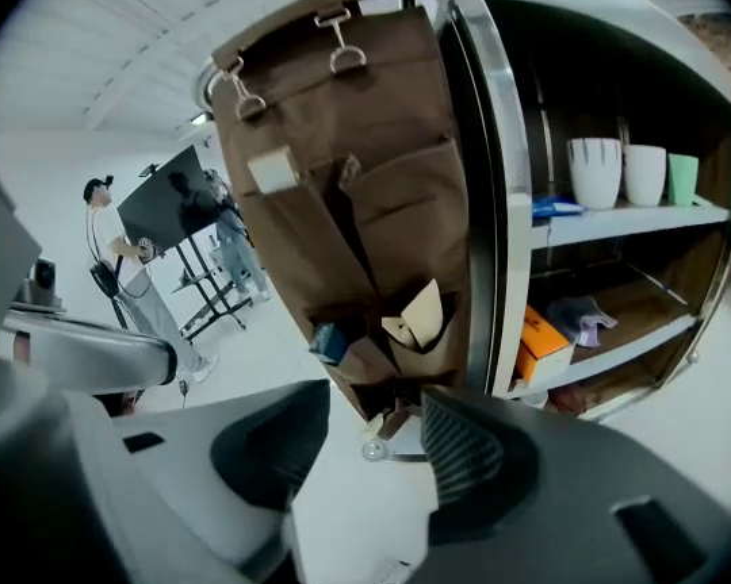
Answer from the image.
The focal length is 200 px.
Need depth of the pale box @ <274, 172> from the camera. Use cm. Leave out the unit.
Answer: 13
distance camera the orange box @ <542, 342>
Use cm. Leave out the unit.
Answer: 28
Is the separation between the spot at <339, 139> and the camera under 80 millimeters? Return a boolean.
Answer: false
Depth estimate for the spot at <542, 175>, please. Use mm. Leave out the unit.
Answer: 430
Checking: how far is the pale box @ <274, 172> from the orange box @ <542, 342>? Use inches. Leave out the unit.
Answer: 17
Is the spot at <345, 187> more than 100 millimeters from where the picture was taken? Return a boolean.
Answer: true
